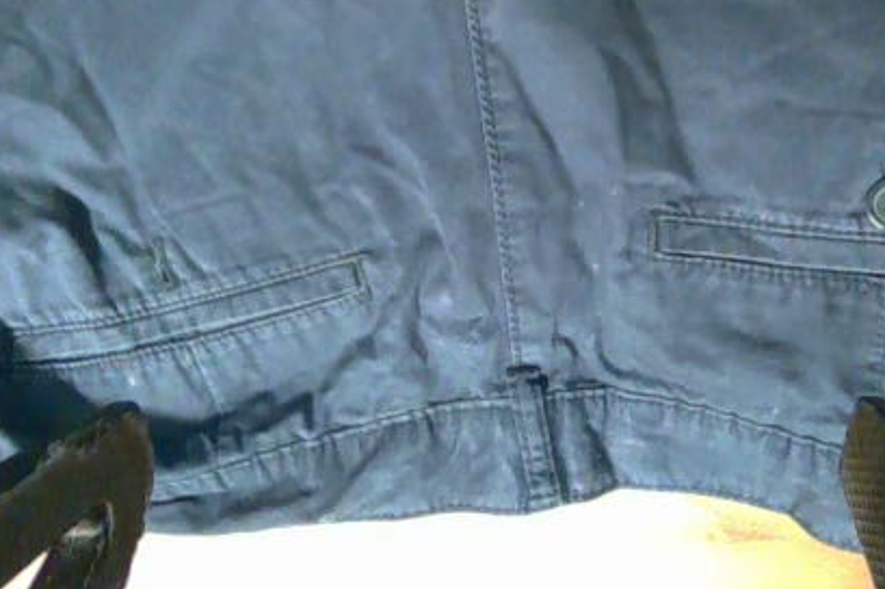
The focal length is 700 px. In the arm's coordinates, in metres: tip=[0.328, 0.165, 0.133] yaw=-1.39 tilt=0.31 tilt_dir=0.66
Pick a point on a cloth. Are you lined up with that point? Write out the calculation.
Cloth: pixel (360, 128)
Spot straight below the gripper: (556, 238)
Error right in the picture ~ -0.068 m
Error up in the picture ~ 0.036 m
Picture right, in the arm's axes = (cos(yaw), sin(yaw)) = (cos(-1.39), sin(-1.39)) = (0.180, -0.984)
Picture up, in the arm's axes = (-sin(yaw), cos(yaw)) = (0.984, 0.180)
Move = error right * picture right + error up * picture up = -0.068 * (0.180, -0.984) + 0.036 * (0.984, 0.180) = (0.023, 0.073) m
Target = tip + move = (0.328, 0.165) + (0.023, 0.073) = (0.351, 0.238) m
Distance to move = sqrt(0.023**2 + 0.073**2) = 0.077 m
Lined up (within 0.02 m)? 0.077 >= 0.02, so no
